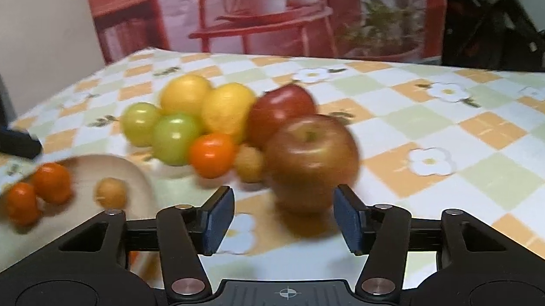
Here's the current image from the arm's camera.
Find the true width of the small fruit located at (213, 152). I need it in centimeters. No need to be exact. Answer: roughly 4cm
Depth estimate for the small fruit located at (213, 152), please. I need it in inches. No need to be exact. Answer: roughly 10in
